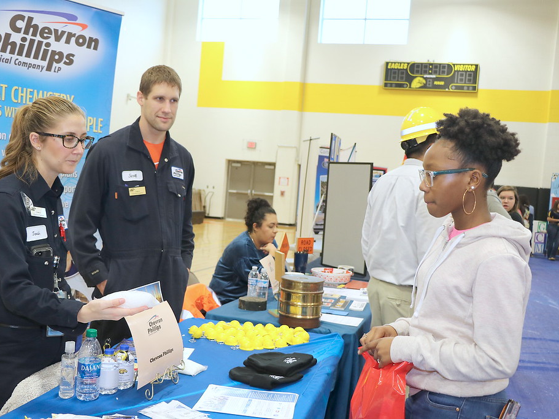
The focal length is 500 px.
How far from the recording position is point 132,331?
1.28 metres

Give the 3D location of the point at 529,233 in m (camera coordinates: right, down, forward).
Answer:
(0.64, 0.06, 1.28)

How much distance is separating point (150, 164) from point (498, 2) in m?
13.5

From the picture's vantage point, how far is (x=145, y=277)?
2234 millimetres

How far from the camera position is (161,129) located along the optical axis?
7.31 ft

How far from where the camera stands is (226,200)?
49.4 feet

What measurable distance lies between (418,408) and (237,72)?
45.6 ft

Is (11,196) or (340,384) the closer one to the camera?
(11,196)

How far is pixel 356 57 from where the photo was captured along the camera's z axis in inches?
543

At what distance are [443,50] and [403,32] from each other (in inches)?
47.3

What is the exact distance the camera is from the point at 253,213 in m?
3.71

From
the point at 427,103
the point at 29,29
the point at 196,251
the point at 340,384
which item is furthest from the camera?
the point at 427,103

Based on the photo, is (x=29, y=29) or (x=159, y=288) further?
(x=29, y=29)

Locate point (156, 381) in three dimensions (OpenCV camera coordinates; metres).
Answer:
(-0.37, 0.52, 1.51)

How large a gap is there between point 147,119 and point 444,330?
1562 millimetres

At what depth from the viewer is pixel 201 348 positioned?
6.21 feet

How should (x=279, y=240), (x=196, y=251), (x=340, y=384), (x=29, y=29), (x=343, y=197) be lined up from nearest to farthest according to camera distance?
1. (x=340, y=384)
2. (x=29, y=29)
3. (x=343, y=197)
4. (x=196, y=251)
5. (x=279, y=240)

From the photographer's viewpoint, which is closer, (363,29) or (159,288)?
(159,288)

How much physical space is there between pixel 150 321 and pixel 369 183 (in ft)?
12.8

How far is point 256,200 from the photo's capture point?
3919mm

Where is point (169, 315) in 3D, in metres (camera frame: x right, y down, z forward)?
(-0.32, 0.31, 1.44)

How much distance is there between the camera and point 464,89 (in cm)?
1306

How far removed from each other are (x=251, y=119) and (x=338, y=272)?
11.0m
